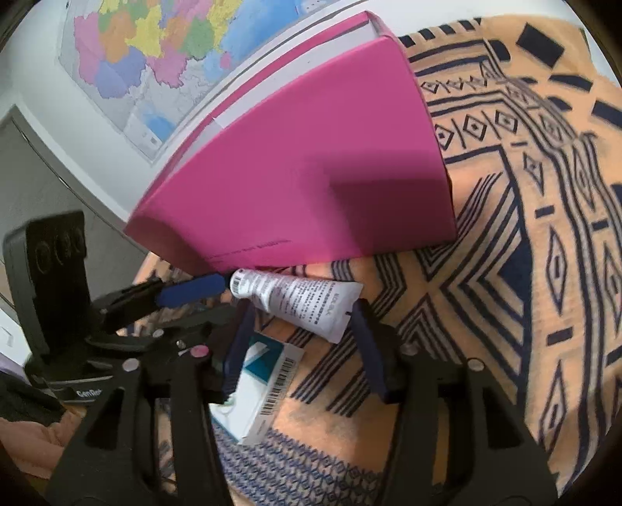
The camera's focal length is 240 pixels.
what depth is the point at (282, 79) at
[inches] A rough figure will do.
10 in

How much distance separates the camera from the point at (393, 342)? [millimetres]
82 mm

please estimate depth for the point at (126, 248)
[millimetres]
1157 mm

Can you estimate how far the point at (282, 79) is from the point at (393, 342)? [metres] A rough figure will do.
0.32 m

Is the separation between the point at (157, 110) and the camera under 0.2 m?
no

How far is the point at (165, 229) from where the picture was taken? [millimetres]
174 mm

